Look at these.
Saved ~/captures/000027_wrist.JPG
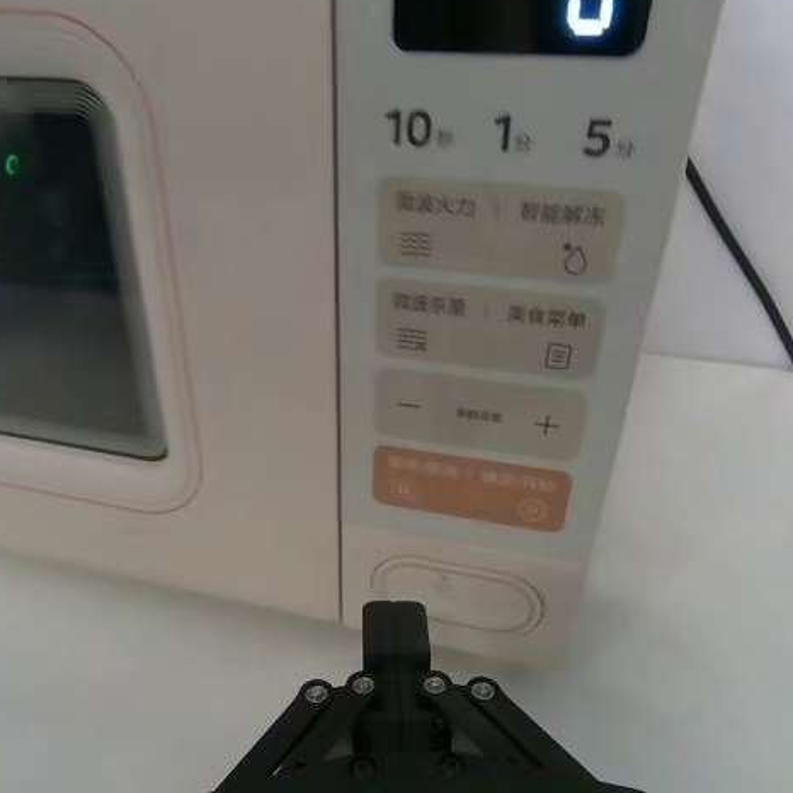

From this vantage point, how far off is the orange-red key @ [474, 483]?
8.1 in
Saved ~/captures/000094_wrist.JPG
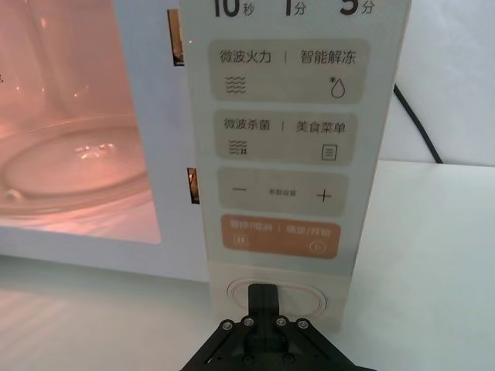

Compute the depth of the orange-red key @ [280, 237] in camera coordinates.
6.2 in
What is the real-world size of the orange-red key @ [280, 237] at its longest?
2.4 in
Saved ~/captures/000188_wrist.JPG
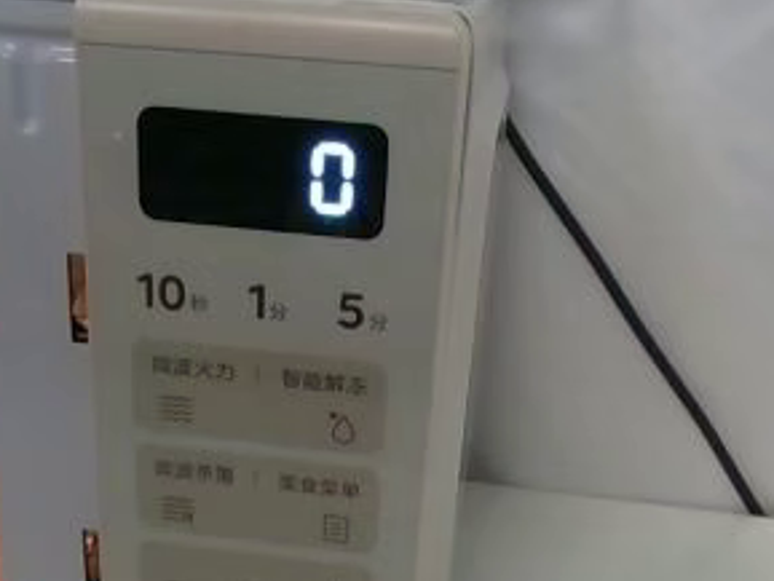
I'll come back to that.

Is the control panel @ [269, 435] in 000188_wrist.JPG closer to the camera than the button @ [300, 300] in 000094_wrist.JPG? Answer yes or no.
no
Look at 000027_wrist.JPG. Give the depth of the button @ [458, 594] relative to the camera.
9.1 in
